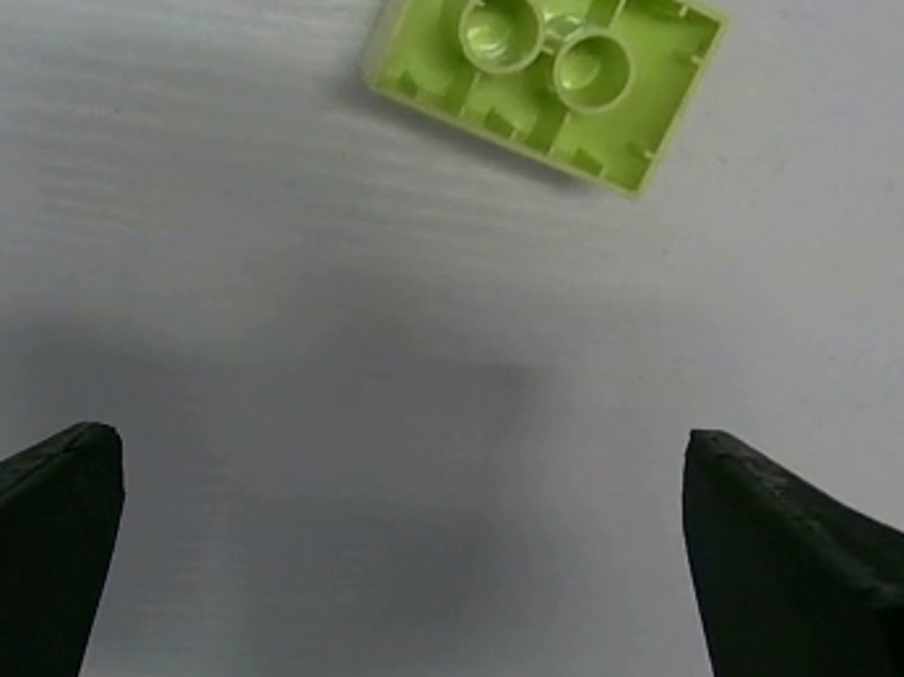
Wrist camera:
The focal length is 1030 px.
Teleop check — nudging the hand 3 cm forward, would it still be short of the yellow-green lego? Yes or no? Yes.
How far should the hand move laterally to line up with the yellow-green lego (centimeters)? Just about 2 cm to the right.
